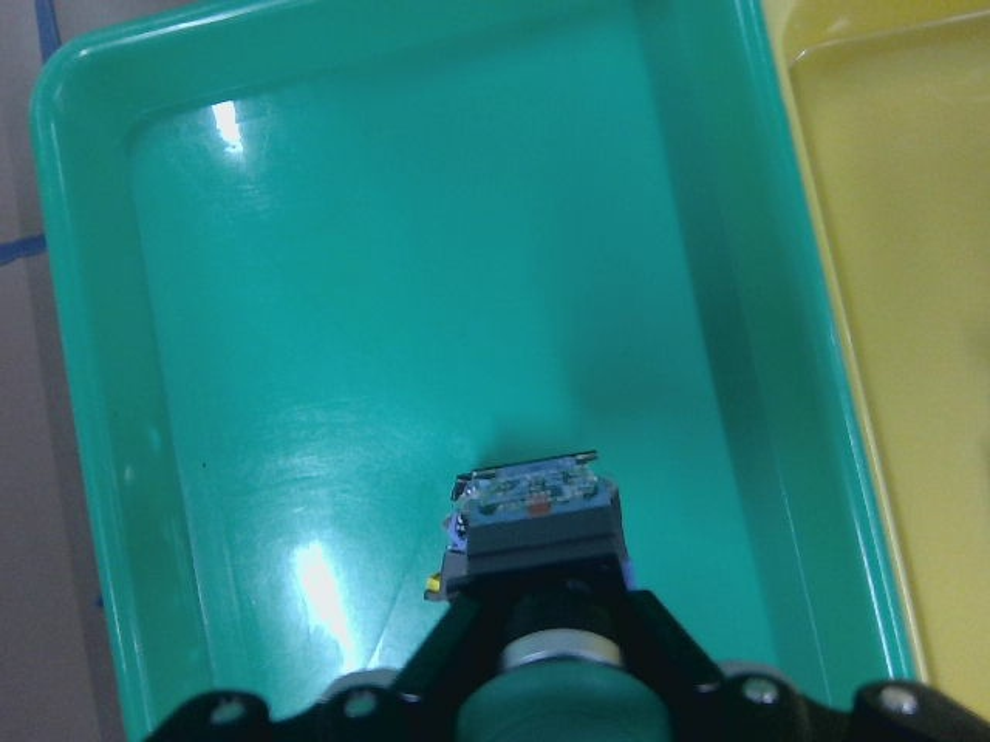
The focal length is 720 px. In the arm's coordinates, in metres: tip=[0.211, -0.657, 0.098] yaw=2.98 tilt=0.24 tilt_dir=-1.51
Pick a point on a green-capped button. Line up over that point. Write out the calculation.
Green-capped button: pixel (535, 520)
Where the gripper would land: (548, 567)
Error right in the image: about -0.002 m
Error up in the image: about 0.025 m
Image right, in the arm's axes = (cos(yaw), sin(yaw)) = (cos(2.98), sin(2.98)) = (-0.987, 0.161)
Image up, in the arm's axes = (-sin(yaw), cos(yaw)) = (-0.161, -0.987)
Move = error right * image right + error up * image up = -0.002 * (-0.987, 0.161) + 0.025 * (-0.161, -0.987) = (-0.002, -0.025) m
New position = tip + move = (0.211, -0.657) + (-0.002, -0.025) = (0.209, -0.682) m
Length of the move = sqrt((-0.002)^2 + (-0.025)^2) = 0.025 m
Lined up to begin with (within 0.02 m)? 0.025 >= 0.02, so no
